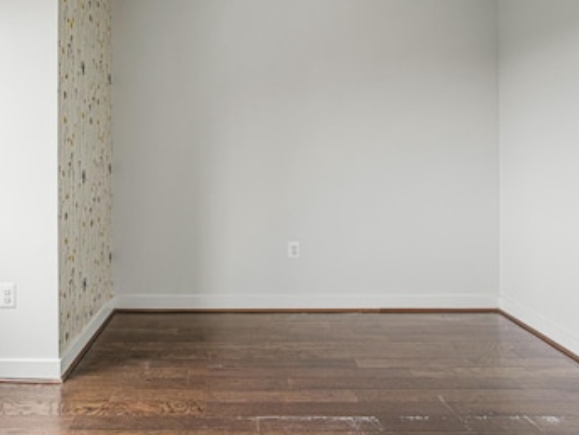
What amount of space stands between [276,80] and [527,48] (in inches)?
65.8

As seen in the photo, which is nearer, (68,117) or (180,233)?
(68,117)

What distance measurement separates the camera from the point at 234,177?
3.57 m

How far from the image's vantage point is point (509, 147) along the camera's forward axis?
363cm

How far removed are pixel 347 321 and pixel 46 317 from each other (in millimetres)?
1980

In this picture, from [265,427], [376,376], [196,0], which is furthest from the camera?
[196,0]

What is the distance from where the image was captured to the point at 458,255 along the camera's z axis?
12.5ft

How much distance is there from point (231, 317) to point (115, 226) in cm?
107

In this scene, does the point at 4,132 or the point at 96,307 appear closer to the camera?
the point at 4,132

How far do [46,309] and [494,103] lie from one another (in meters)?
3.29

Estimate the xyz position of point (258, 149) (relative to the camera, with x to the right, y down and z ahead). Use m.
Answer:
(-0.24, -0.51, 3.56)

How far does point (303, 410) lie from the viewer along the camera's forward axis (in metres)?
2.32

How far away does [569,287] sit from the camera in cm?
312

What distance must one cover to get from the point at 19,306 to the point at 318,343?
1.73 m

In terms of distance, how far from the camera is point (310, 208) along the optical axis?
366 centimetres

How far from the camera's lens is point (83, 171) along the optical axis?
9.17 ft

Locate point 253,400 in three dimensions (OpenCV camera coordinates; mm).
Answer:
(-184, 843, 2385)

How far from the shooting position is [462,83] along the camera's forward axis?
144 inches

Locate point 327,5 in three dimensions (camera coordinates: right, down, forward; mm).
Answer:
(271, -1552, 3480)

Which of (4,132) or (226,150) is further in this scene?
(226,150)

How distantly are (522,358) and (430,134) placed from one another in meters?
1.56

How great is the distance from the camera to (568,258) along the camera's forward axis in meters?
3.12

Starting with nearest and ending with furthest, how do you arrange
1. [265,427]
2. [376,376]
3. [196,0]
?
[265,427] < [376,376] < [196,0]
